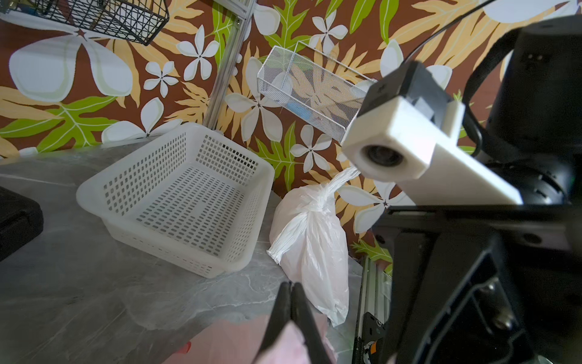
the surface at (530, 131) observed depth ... 124 millimeters.
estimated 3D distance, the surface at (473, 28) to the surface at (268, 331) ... 638 millimeters.
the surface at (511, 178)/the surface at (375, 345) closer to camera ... The surface at (511, 178).
